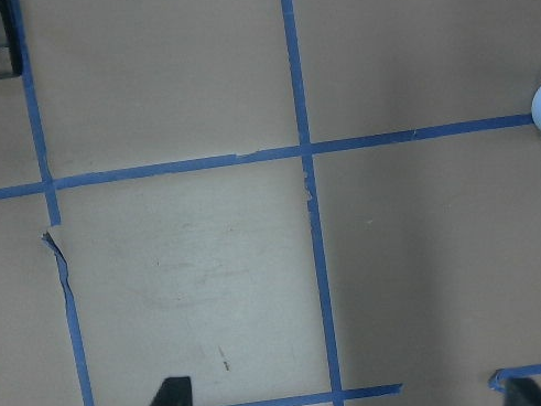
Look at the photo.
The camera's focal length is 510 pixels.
> What's the depth to point (230, 132)? Reply in plain English.
Around 47.1 cm.
> Find the distance between point (181, 202) and point (230, 132). Reply in plain English.
Estimated: 8.0 cm.
> So is point (181, 202) further from the camera than 70 cm, would you say?
nope
